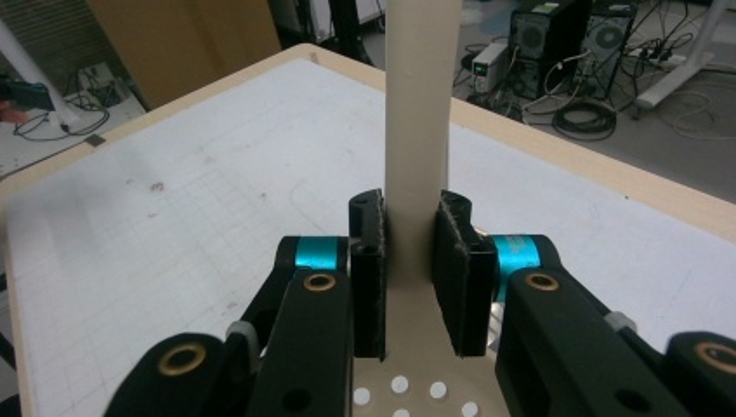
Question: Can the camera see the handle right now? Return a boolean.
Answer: true

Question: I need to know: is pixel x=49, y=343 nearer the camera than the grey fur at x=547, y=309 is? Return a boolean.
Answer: not in the image

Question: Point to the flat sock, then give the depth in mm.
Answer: no flat sock in view

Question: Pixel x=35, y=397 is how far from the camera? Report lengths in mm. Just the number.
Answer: 304

